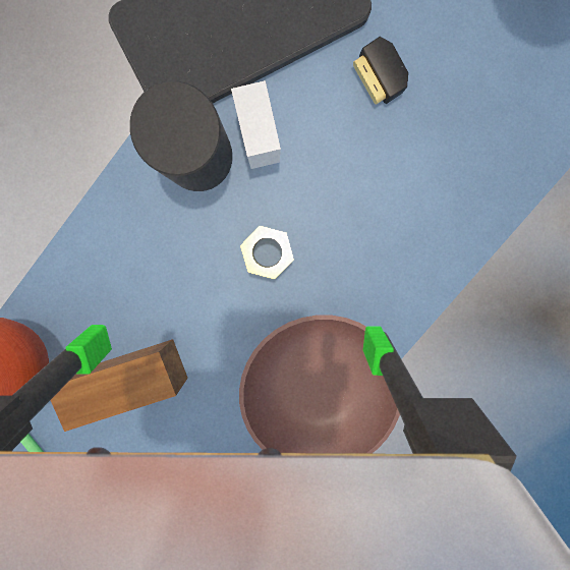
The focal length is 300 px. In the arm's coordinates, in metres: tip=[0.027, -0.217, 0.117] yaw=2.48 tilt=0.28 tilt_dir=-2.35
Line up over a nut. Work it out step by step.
Nut: pixel (249, 258)
Where the gripper would land: (253, 297)
Offset right in the image ≈ -0.001 m
Offset up in the image ≈ 0.030 m
Image right, in the arm's axes = (cos(yaw), sin(yaw)) = (cos(2.48), sin(2.48)) = (-0.789, 0.614)
Image up, in the arm's axes = (-sin(yaw), cos(yaw)) = (-0.614, -0.789)
Move = offset right · image right + offset up · image up = -0.001 · (-0.789, 0.614) + 0.030 · (-0.614, -0.789) = (-0.018, -0.024) m
Goal = tip + move = (0.027, -0.217) + (-0.018, -0.024) = (0.009, -0.241) m
Distance to move = √((-0.018)² + (-0.024)²) = 0.030 m
Already lined up (within 0.02 m)? 0.030 ≥ 0.02, so no
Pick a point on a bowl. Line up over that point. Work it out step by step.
Bowl: pixel (316, 390)
Where the gripper would land: (253, 297)
Offset right in the image ≈ 0.047 m
Offset up in the image ≈ -0.071 m
Image right, in the arm's axes = (cos(yaw), sin(yaw)) = (cos(2.48), sin(2.48)) = (-0.789, 0.614)
Image up, in the arm's axes = (-sin(yaw), cos(yaw)) = (-0.614, -0.789)
Move = offset right · image right + offset up · image up = 0.047 · (-0.789, 0.614) + (-0.071) · (-0.614, -0.789) = (0.007, 0.085) m
Goal = tip + move = (0.027, -0.217) + (0.007, 0.085) = (0.034, -0.132) m
Distance to move = √(0.007² + 0.085²) = 0.085 m
Already lined up (within 0.02 m)? 0.085 ≥ 0.02, so no
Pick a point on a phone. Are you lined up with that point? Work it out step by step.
Phone: pixel (226, 38)
Where the gripper would land: (253, 297)
Offset right in the image ≈ -0.016 m
Offset up in the image ≈ 0.172 m
Image right, in the arm's axes = (cos(yaw), sin(yaw)) = (cos(2.48), sin(2.48)) = (-0.789, 0.614)
Image up, in the arm's axes = (-sin(yaw), cos(yaw)) = (-0.614, -0.789)
Move = offset right · image right + offset up · image up = -0.016 · (-0.789, 0.614) + 0.172 · (-0.614, -0.789) = (-0.093, -0.146) m
Goal = tip + move = (0.027, -0.217) + (-0.093, -0.146) = (-0.066, -0.363) m
Distance to move = √((-0.093)² + (-0.146)²) = 0.173 m
Lined up (within 0.02 m)? 0.173 ≥ 0.02, so no
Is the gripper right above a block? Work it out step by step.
Block: pixel (120, 386)
Where the gripper would land: (253, 297)
Offset right in the image ≈ -0.087 m
Offset up in the image ≈ -0.055 m
Image right, in the arm's axes = (cos(yaw), sin(yaw)) = (cos(2.48), sin(2.48)) = (-0.789, 0.614)
Image up, in the arm's axes = (-sin(yaw), cos(yaw)) = (-0.614, -0.789)
Move = offset right · image right + offset up · image up = -0.087 · (-0.789, 0.614) + (-0.055) · (-0.614, -0.789) = (0.102, -0.010) m
Goal = tip + move = (0.027, -0.217) + (0.102, -0.010) = (0.129, -0.227) m
Distance to move = √(0.102² + (-0.010)²) = 0.102 m
Lined up (within 0.02 m)? 0.102 ≥ 0.02, so no
